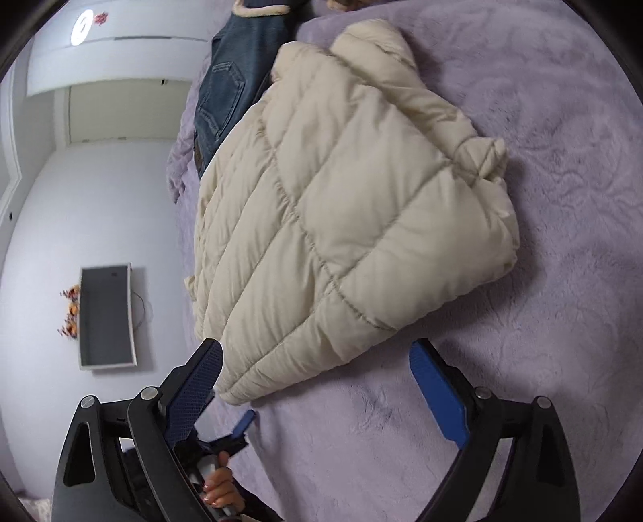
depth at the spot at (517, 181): 0.08 m
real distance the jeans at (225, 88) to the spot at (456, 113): 0.43 m
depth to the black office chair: not found
